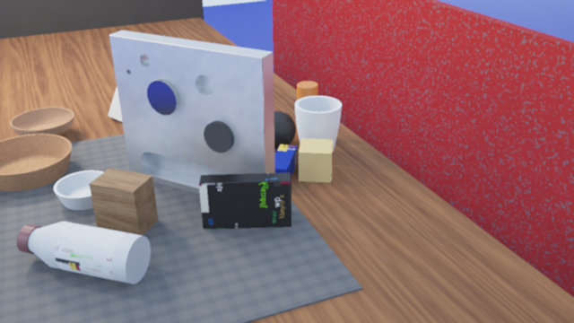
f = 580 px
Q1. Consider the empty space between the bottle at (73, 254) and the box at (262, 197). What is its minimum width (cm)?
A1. 8

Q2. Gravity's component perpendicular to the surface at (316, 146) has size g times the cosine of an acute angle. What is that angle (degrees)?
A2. 0

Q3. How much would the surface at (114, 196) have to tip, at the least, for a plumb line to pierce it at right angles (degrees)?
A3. 90

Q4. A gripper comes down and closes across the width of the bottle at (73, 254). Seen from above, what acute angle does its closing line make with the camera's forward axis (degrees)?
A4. 17

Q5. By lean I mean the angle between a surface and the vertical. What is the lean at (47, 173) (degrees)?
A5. 19

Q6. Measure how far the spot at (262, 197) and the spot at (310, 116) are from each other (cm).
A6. 18

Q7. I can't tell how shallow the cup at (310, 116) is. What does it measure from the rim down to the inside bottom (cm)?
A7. 8

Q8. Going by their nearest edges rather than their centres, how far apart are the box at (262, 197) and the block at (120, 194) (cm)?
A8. 6

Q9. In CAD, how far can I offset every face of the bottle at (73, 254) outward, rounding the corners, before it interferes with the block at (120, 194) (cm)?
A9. 4

